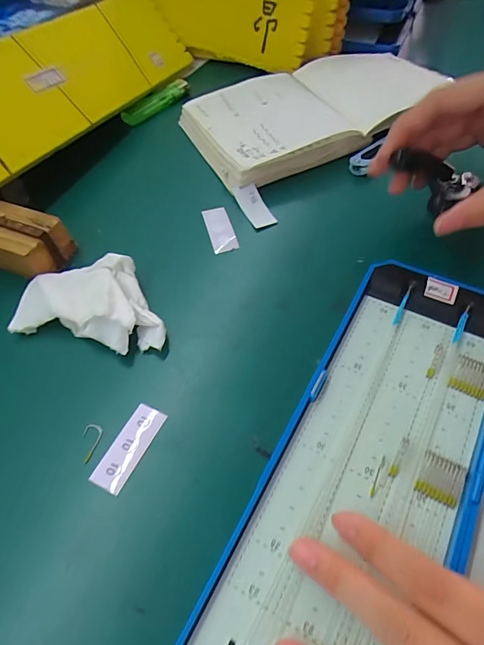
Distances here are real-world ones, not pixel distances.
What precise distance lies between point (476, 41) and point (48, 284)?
653 millimetres

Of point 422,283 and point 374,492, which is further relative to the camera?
point 422,283

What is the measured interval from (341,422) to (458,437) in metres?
0.058

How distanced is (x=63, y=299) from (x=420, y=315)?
223mm

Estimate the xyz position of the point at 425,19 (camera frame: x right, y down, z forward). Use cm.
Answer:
(23.1, -38.2, 50.1)

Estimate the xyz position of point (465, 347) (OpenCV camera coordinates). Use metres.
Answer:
(0.129, 0.015, 0.230)

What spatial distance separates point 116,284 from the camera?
0.842ft

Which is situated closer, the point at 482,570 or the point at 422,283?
the point at 482,570

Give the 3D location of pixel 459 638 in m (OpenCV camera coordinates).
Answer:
(0.073, 0.107, 0.134)

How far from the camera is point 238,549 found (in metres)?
0.181

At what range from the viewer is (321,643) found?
16.0cm

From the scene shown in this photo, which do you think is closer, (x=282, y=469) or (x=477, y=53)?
(x=282, y=469)

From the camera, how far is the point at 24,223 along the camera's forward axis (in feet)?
0.883

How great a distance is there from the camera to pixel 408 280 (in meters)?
0.252

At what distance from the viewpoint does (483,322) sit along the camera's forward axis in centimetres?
23.3

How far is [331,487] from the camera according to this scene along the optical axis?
0.193m

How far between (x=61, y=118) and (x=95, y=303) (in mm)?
227

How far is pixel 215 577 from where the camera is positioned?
0.575 ft

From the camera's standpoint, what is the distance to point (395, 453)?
0.200 m

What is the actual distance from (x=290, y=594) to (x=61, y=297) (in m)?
0.208

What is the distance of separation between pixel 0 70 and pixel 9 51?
2.0 cm

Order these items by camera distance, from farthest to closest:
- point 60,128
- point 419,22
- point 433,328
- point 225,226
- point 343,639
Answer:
point 419,22 > point 60,128 > point 225,226 > point 433,328 > point 343,639

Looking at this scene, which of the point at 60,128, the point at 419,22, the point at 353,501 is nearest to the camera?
the point at 353,501
